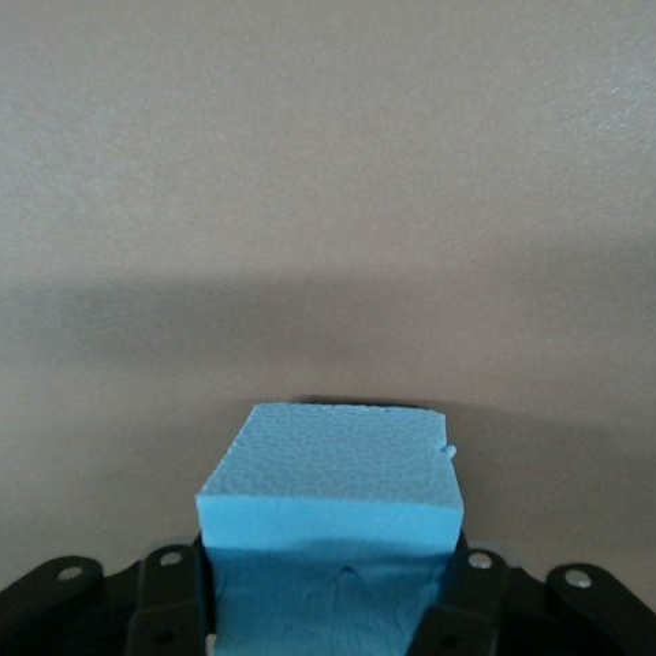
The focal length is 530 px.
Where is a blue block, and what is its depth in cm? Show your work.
Position in the image: (331, 504)
Edge pixels: (201, 529), (459, 529)
Apparent span = 459 - 201 = 258 px
True span ≈ 5.9 cm
Depth = focal length * true span / apparent span = 530 * 5.9 / 258 = 12.1 cm
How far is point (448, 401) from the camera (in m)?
0.167
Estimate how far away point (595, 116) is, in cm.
14.6
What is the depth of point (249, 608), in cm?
12.7
